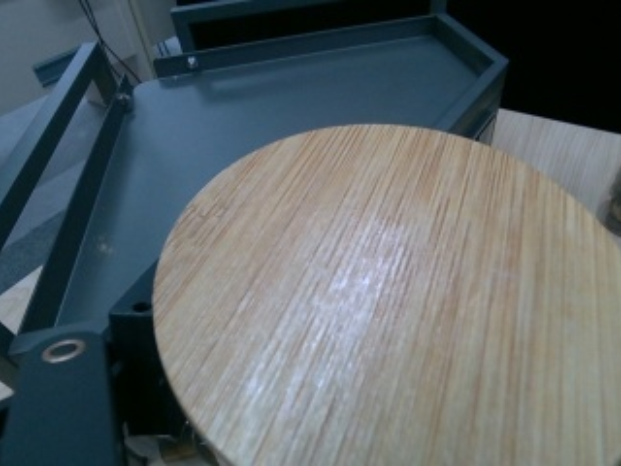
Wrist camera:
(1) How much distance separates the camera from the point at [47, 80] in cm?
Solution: 128.2 cm.
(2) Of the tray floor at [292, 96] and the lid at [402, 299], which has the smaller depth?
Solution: The lid.
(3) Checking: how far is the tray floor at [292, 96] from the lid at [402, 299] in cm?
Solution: 30.6 cm.
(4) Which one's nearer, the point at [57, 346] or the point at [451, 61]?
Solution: The point at [57, 346].
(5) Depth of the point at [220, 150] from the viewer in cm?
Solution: 29.9 cm.
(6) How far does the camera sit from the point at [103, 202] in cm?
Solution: 27.0 cm.
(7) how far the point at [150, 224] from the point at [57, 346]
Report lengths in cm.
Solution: 18.3 cm.
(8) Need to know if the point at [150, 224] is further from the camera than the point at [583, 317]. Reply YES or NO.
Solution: YES.
